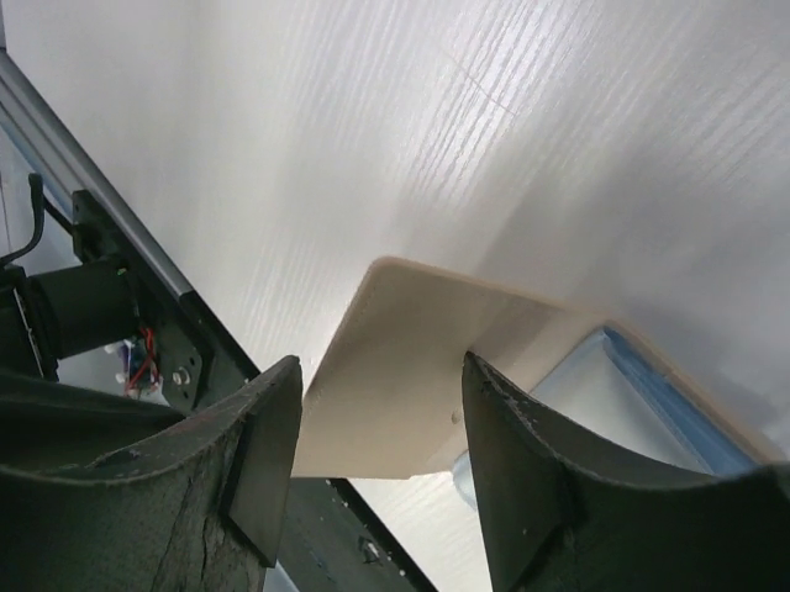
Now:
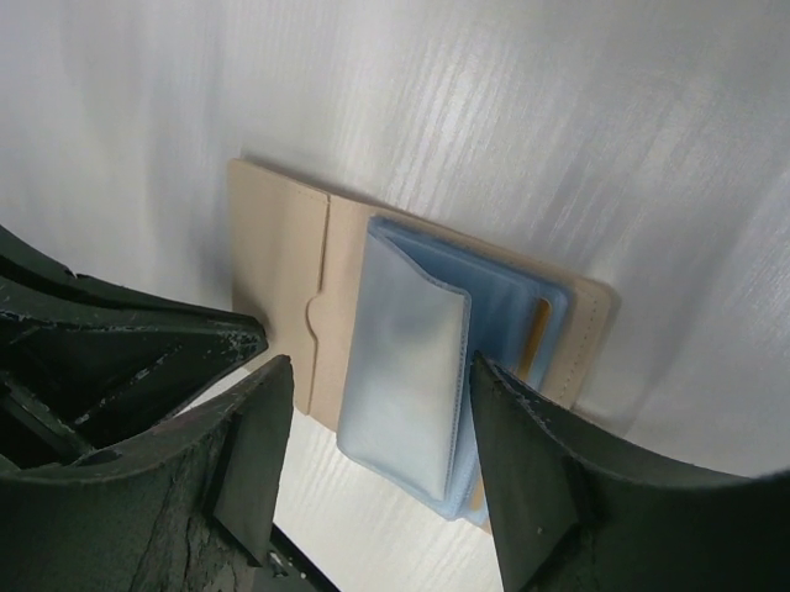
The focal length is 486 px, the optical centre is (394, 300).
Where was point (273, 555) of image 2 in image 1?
[370, 546]
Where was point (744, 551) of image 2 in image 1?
on the gripper
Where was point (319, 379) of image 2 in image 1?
hidden
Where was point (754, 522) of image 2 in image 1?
on the gripper
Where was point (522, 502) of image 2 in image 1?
on the gripper
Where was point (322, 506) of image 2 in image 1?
[450, 524]
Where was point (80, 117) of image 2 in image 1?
[216, 38]
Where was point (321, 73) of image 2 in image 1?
[622, 74]
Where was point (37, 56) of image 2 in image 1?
out of view
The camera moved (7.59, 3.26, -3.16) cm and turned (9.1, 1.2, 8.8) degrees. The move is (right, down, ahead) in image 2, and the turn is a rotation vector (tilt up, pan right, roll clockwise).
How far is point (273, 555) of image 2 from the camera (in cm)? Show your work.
Same point in image 1: (370, 546)
Lens distortion: small
Without the rotation = (370, 546) rotated by (-9.1, -1.2, -8.8) degrees = (405, 654)
Shift in x = 405 - 273 = 132 px
Pixels from centre = 405 - 394 = 11 px
Depth = (focal length × move right - pixels from centre × move ahead) / shift = (486 × 7.59 - 11 × (-3.16)) / 132 = (3688.74 - (-34.76)) / 132 = 3723.5 / 132 = 28.2 cm
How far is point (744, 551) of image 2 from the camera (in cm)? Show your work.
Same point in image 1: it moves with the camera, so can't triangulate
Depth by eye ≈ 4.1 cm
